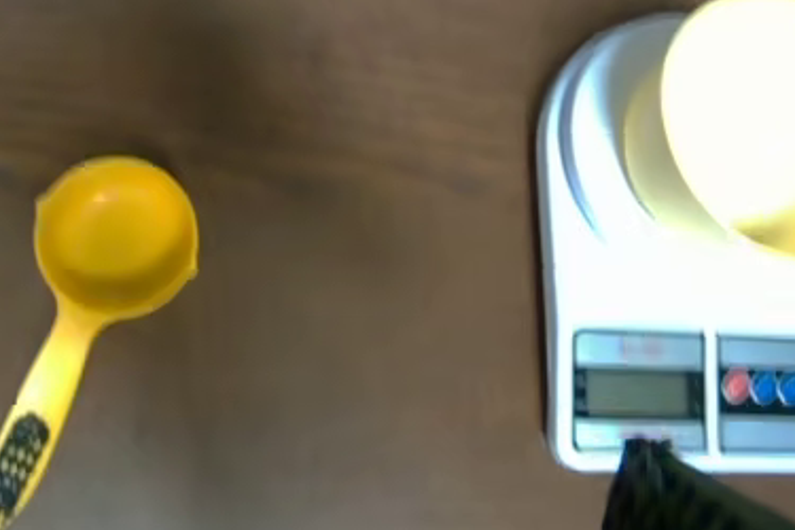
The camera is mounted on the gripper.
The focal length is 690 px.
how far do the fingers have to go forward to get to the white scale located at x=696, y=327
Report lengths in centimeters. Looks like 19.8 cm.
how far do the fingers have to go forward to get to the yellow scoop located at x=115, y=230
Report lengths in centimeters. Looks like 20.0 cm.
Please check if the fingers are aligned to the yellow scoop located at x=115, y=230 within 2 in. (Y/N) N.
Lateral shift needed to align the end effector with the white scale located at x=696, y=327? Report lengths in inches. 7.3 in right.
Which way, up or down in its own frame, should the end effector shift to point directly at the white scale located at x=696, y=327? It's down in the gripper's frame.
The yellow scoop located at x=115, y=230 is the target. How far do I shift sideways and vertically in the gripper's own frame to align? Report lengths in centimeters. Go 7.8 cm left and 5.4 cm down.
